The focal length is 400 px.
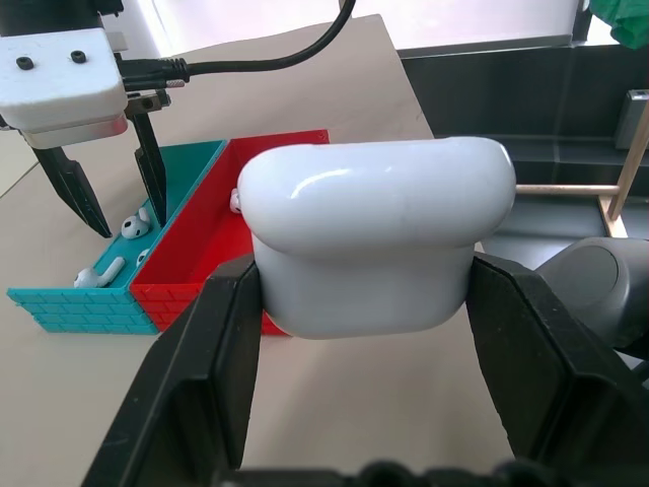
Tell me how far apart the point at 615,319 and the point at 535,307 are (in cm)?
28.9

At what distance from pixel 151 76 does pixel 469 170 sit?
6.46 inches

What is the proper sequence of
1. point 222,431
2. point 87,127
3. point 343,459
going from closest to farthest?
1. point 222,431
2. point 343,459
3. point 87,127

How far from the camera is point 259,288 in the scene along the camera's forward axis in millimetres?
92

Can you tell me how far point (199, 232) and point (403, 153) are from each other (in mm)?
185

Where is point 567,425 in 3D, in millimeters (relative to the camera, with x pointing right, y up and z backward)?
(38, -28, -63)

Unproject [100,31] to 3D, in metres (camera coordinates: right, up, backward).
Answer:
(-0.097, 0.093, -0.171)

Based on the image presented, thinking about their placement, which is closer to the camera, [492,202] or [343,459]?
[492,202]

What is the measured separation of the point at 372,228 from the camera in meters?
0.07

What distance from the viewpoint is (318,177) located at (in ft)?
0.23

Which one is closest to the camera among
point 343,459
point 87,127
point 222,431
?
point 222,431

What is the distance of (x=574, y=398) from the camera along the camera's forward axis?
0.06 metres

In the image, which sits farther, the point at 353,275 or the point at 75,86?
the point at 75,86

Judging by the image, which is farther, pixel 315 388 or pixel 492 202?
pixel 315 388

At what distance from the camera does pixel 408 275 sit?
0.283 feet

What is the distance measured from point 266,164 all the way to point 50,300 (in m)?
0.18

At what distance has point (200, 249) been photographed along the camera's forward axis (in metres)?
0.23

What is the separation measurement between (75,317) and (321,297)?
0.553 ft

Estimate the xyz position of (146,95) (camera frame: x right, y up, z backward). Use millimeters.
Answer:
(-90, 76, -200)

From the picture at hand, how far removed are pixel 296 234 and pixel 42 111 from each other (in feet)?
0.45

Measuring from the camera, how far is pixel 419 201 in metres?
0.07

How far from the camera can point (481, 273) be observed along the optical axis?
88 mm

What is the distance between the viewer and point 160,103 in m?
0.21
